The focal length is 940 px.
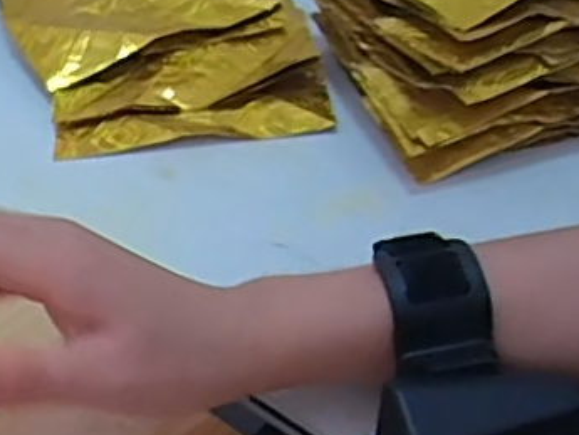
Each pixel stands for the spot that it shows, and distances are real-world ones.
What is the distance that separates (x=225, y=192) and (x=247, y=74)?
0.112 meters

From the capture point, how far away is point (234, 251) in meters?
0.433

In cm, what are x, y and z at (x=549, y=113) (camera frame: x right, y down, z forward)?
(12.8, -5.1, 46.3)

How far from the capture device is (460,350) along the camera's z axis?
0.328 m

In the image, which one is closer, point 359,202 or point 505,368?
point 505,368

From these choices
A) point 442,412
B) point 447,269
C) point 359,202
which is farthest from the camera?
point 359,202

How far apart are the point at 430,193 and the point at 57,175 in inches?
7.26

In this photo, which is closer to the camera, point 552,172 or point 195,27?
point 552,172

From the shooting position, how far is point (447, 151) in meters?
0.456

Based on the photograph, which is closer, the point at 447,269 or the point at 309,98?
the point at 447,269

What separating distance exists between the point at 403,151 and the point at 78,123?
0.582 ft

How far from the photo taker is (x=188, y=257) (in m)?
0.433

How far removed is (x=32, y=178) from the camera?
18.31 inches

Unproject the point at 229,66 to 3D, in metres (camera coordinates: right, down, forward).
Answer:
(-0.035, -0.087, 0.541)

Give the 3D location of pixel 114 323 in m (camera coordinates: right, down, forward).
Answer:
(-0.054, 0.032, 0.288)

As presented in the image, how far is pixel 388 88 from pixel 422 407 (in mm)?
210

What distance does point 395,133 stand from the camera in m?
0.459

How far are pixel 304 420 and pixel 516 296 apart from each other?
9.2cm

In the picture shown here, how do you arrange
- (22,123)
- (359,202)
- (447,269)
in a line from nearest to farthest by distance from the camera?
(447,269), (359,202), (22,123)

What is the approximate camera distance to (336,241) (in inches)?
17.08

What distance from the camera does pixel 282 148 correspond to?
1.595ft

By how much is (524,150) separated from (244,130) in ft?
0.479

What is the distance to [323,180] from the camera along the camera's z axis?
0.465m
